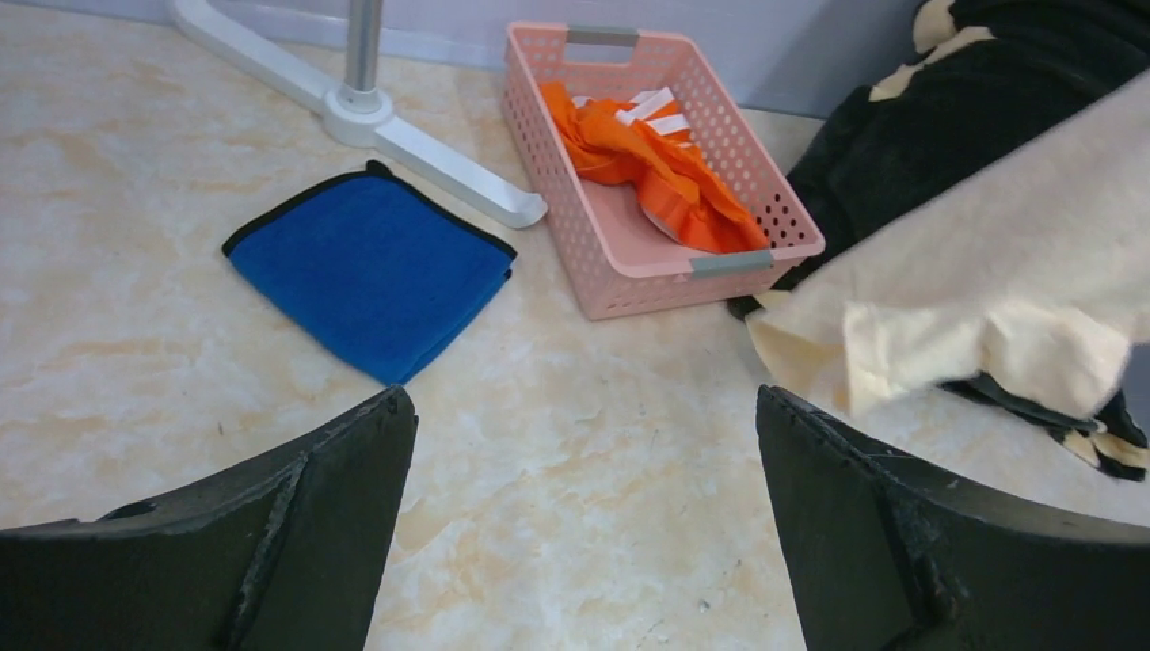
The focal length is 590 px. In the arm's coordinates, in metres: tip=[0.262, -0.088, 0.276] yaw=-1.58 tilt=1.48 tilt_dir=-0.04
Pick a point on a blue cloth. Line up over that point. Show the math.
Blue cloth: at (381, 271)
Where the gripper would land: (464, 591)
Offset right in the picture ≈ -0.088 m
Offset up in the picture ≈ 0.210 m
Picture right, in the arm's axes = (cos(yaw), sin(yaw)) = (cos(-1.58), sin(-1.58)) = (-0.009, -1.000)
Picture up, in the arm's axes = (-sin(yaw), cos(yaw)) = (1.000, -0.009)
Move = offset right · picture right + offset up · picture up = -0.088 · (-0.009, -1.000) + 0.210 · (1.000, -0.009) = (0.211, 0.086) m
Goal = tip + move = (0.262, -0.088) + (0.211, 0.086) = (0.473, -0.002) m
Length of the move = √(0.211² + 0.086²) = 0.228 m
Lined up already (within 0.02 m)? 0.228 ≥ 0.02, so no
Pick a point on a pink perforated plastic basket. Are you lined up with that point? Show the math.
Pink perforated plastic basket: at (636, 274)
Where the gripper would land: (464, 591)
Offset right in the picture ≈ 0.087 m
Offset up in the picture ≈ 0.197 m
Picture right, in the arm's axes = (cos(yaw), sin(yaw)) = (cos(-1.58), sin(-1.58)) = (-0.009, -1.000)
Picture up, in the arm's axes = (-sin(yaw), cos(yaw)) = (1.000, -0.009)
Move = offset right · picture right + offset up · picture up = 0.087 · (-0.009, -1.000) + 0.197 · (1.000, -0.009) = (0.196, -0.089) m
Goal = tip + move = (0.262, -0.088) + (0.196, -0.089) = (0.458, -0.177) m
Length of the move = √(0.196² + (-0.089)²) = 0.215 m
Lined up (within 0.02 m)? 0.215 ≥ 0.02, so no
